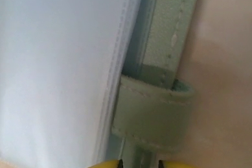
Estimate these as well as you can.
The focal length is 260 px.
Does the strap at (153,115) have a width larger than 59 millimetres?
no
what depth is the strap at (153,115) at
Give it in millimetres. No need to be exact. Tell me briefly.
85 millimetres from the camera.
